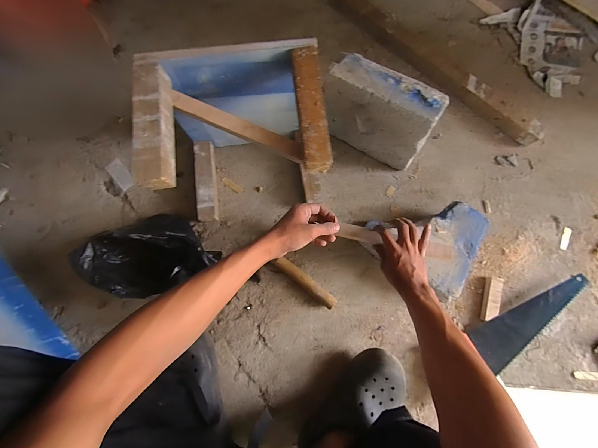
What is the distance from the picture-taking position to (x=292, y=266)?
58.1 cm

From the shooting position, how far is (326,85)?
510 mm

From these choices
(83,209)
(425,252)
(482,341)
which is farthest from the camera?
(83,209)

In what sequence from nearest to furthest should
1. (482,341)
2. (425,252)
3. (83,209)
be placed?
1. (425,252)
2. (482,341)
3. (83,209)

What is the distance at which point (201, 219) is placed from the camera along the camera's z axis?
0.592 meters

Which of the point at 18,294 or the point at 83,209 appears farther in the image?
the point at 83,209

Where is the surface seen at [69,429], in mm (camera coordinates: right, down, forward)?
(-180, 162, 198)

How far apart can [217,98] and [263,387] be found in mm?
619

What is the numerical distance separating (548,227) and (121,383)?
895 mm

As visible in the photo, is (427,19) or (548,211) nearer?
(548,211)

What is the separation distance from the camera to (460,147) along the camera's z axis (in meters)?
0.669

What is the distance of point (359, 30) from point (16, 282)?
1.053 meters

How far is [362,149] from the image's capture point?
64.4 cm

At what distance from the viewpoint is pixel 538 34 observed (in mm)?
730

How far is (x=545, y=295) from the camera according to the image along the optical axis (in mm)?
574

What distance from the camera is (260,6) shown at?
0.734 meters

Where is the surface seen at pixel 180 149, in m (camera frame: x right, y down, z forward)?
(-0.300, -0.189, 0.638)

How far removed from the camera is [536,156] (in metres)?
0.668

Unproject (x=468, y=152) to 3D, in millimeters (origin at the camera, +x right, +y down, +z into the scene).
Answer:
(452, -192, 670)

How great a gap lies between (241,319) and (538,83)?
3.325 feet

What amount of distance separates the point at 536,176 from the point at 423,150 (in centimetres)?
29.8

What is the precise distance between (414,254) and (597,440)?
579 millimetres

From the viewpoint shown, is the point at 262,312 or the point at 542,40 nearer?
the point at 262,312
